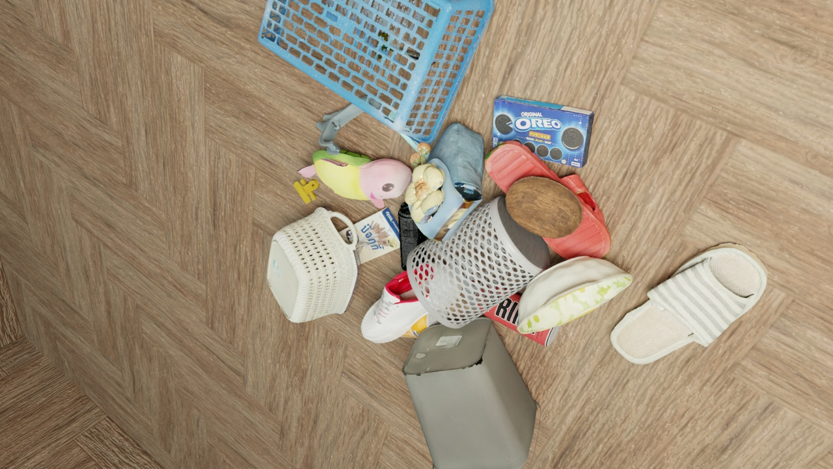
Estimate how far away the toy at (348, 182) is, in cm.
111.6
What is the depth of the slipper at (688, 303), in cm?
88.7
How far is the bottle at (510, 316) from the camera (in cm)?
106.1
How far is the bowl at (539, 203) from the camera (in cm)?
87.6
